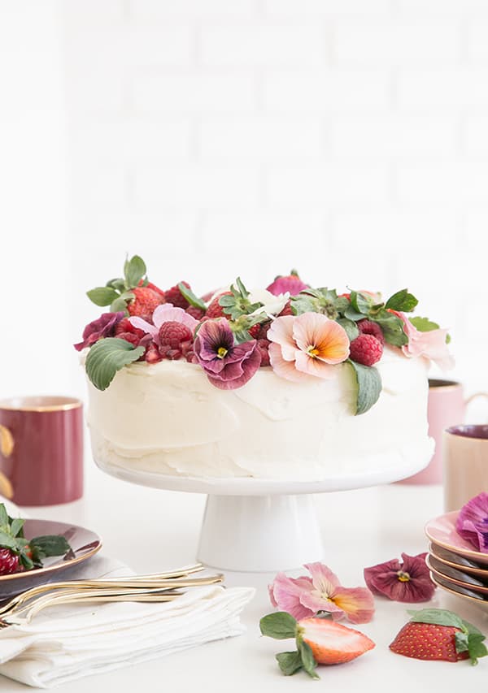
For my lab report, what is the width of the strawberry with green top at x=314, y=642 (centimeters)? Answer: Roughly 3.1 cm.
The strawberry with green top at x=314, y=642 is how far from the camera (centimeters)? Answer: Roughly 80.1 cm.
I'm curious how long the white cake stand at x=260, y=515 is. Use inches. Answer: Roughly 8.2 in.
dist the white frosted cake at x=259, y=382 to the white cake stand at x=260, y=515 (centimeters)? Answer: Roughly 11.4 cm.
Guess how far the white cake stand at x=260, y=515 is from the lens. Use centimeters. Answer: Roughly 97.6 cm.
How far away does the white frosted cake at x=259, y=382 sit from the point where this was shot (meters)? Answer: Roughly 0.903 m.
